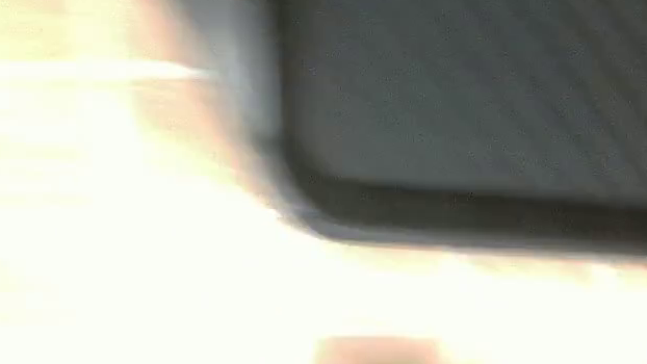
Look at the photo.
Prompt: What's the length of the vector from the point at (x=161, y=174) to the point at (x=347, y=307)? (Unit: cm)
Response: Around 6.9 cm

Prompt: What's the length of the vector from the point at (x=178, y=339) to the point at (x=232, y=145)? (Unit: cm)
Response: Around 6.1 cm

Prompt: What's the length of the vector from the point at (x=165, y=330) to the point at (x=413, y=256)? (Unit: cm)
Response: Around 7.6 cm

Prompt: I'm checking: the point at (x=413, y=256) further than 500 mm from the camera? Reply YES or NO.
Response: NO

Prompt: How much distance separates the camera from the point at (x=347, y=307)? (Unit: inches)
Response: Around 11.4 in

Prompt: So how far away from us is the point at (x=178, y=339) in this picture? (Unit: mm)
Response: Around 287 mm

